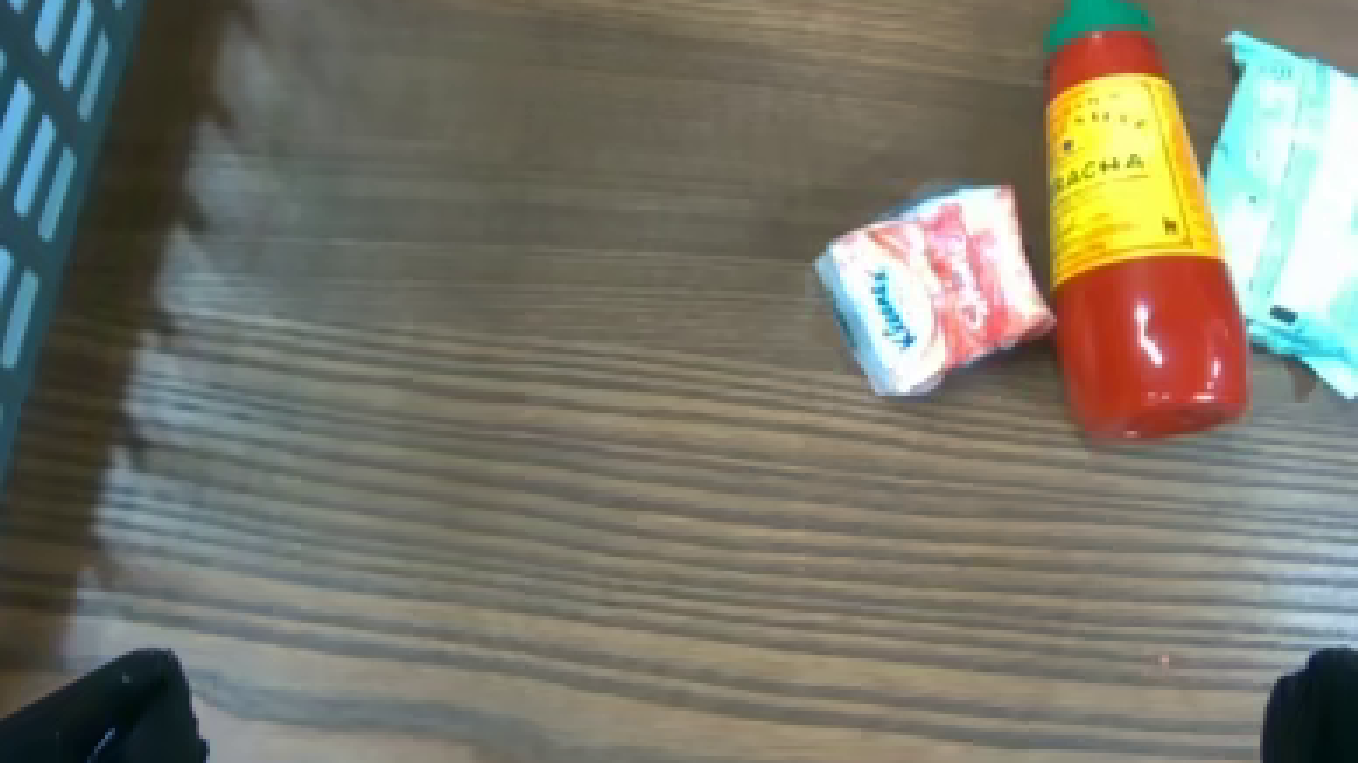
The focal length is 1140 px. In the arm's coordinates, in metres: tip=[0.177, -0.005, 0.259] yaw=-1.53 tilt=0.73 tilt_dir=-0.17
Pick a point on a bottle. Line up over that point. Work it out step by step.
Bottle: at (1142, 281)
Spot straight below the gripper: (585, 628)
Offset right in the image ≈ 0.170 m
Offset up in the image ≈ 0.109 m
Image right, in the arm's axes = (cos(yaw), sin(yaw)) = (cos(-1.53), sin(-1.53)) = (0.041, -0.999)
Image up, in the arm's axes = (-sin(yaw), cos(yaw)) = (0.999, 0.041)
Move = offset right · image right + offset up · image up = 0.170 · (0.041, -0.999) + 0.109 · (0.999, 0.041) = (0.116, -0.165) m
New position = tip + move = (0.177, -0.005) + (0.116, -0.165) = (0.293, -0.170) m
Length of the move = √(0.116² + (-0.165)²) = 0.202 m
Lined up to begin with (within 0.02 m)? 0.202 ≥ 0.02, so no
